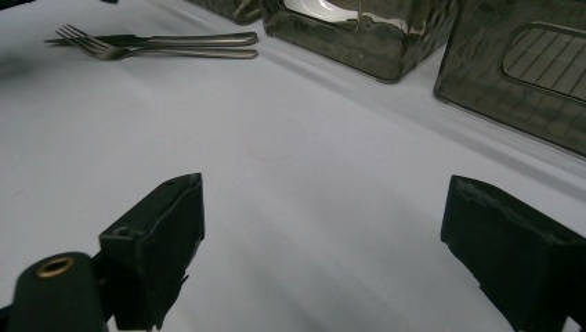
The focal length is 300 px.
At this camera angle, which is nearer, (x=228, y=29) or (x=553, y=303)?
(x=553, y=303)

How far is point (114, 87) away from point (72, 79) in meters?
0.052

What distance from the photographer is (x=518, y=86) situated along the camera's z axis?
0.545ft

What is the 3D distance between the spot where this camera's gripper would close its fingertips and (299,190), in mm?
56

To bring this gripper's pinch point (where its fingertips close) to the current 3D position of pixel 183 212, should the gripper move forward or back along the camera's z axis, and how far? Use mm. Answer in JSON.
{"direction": "back", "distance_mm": 34}

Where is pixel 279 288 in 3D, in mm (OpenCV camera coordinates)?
(-6, 55, 134)

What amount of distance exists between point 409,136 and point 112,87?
0.803ft

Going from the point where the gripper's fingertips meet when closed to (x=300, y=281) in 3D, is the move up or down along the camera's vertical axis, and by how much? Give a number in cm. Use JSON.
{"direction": "down", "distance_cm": 4.5}

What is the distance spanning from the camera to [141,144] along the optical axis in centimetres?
20.7

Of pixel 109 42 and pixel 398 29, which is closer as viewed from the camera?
pixel 398 29

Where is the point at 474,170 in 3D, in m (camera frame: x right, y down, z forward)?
(0.101, 0.003, 0.165)

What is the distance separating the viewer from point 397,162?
0.573 ft

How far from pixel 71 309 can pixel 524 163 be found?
0.202 meters

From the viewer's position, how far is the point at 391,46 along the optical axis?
0.205 m

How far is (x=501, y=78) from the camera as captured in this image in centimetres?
17.1

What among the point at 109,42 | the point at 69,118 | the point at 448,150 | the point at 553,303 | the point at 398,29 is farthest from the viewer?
the point at 109,42

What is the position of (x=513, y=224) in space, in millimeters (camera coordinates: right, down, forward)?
(50, 13, 68)

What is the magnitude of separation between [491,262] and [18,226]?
0.227 meters

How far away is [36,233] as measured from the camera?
0.544 ft

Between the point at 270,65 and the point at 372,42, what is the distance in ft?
0.290

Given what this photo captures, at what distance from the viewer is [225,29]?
31.2 cm

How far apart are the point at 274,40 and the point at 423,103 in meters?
0.154

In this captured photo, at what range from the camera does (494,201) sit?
7.6 cm

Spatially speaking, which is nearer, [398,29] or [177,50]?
[398,29]

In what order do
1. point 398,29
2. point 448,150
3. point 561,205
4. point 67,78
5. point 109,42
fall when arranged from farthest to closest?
point 109,42 → point 67,78 → point 398,29 → point 448,150 → point 561,205

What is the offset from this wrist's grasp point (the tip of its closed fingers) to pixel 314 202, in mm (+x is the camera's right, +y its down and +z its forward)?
(3, 13, 50)

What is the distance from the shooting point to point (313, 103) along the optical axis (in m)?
0.218
